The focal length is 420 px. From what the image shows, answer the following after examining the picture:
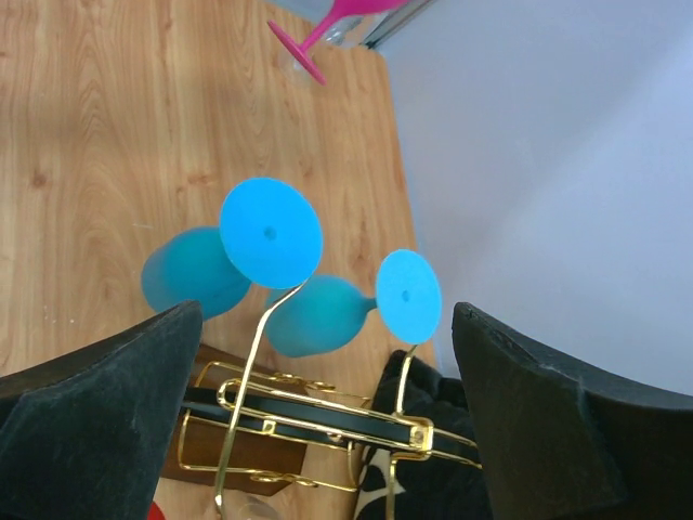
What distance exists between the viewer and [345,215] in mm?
696

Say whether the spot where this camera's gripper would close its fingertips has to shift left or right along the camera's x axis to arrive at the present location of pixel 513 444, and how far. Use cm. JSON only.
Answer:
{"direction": "right", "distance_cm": 4.6}

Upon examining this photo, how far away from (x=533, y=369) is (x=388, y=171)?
0.73 meters

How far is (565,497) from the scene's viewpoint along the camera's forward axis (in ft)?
0.25

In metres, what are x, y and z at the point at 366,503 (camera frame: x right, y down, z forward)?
(0.029, 0.303, 0.516)

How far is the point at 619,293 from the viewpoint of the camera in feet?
1.86

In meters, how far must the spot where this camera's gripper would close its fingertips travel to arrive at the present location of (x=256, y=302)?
0.42

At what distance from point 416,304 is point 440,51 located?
0.61 metres

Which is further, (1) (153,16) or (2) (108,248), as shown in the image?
(1) (153,16)

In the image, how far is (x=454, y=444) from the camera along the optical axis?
0.31m

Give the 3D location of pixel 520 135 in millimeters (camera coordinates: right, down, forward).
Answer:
(281, -192, 665)

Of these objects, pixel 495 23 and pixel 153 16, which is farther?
pixel 495 23

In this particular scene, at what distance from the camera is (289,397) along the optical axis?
26.2cm

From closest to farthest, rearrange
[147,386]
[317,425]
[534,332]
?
[147,386], [317,425], [534,332]

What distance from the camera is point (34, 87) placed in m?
0.43

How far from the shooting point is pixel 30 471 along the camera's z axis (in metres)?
0.07

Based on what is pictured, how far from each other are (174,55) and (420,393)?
57.6cm

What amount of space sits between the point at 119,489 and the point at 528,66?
0.74 metres

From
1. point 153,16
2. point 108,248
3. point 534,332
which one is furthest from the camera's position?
point 534,332

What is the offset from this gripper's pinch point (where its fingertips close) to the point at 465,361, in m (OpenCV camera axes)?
(0.045, 0.014, -0.014)

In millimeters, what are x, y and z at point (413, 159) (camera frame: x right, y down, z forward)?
(135, -189, 818)

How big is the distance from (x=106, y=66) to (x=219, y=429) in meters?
0.43

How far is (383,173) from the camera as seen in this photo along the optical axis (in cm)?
78.5

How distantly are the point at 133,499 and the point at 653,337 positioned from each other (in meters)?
0.63

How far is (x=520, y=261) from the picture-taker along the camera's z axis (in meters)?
0.67

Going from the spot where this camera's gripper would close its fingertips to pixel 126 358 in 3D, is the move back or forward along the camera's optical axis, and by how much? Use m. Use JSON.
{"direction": "back", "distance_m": 0.052}

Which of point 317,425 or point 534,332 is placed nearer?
point 317,425
